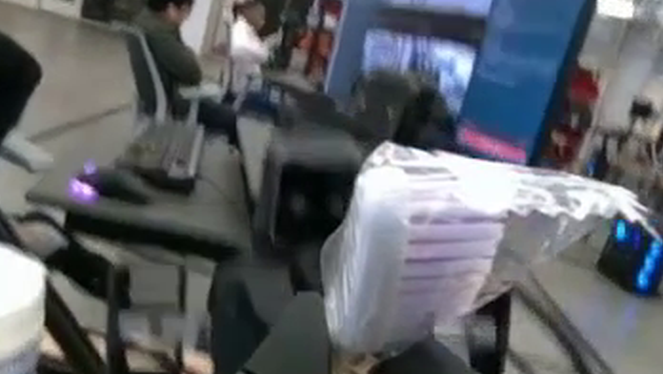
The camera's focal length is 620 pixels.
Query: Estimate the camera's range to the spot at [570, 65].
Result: Approx. 0.801 m
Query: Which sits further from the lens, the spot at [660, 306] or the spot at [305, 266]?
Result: The spot at [660, 306]
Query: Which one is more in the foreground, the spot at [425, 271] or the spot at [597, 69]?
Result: The spot at [425, 271]
